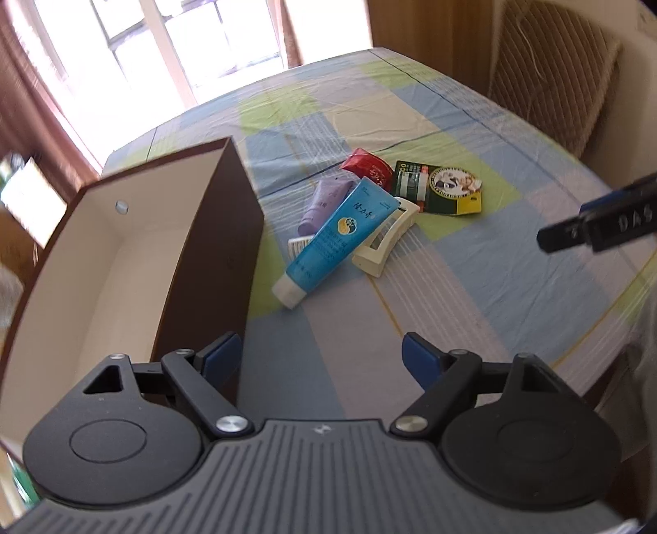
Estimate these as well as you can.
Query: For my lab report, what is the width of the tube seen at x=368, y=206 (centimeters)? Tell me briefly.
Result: Maybe 3.4 centimeters.
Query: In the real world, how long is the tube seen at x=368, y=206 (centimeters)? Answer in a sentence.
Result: I'd put the tube seen at x=368, y=206 at 14.0 centimeters.
